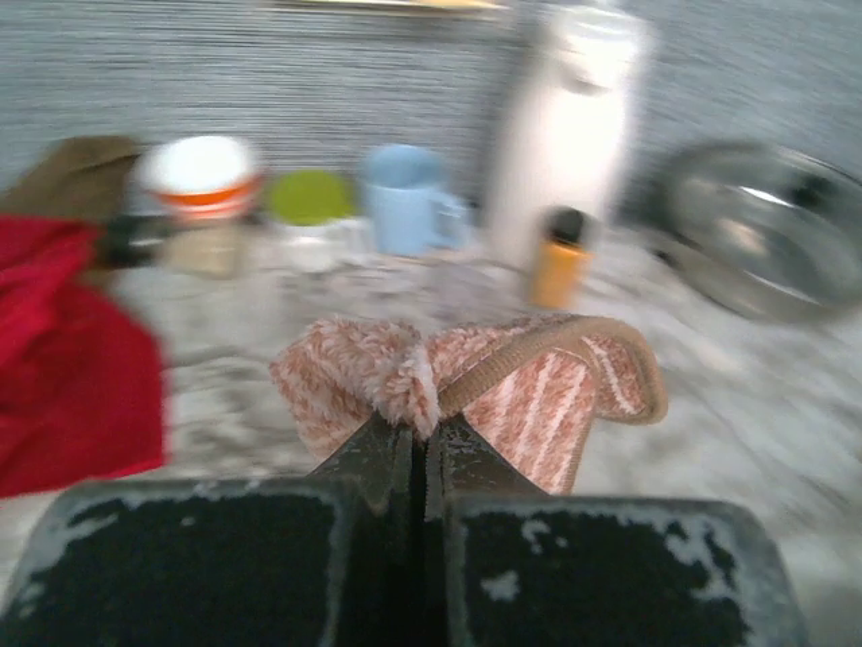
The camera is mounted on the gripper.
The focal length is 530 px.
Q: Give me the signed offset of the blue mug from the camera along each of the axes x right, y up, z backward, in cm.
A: (-2.2, 12.4, -54.5)
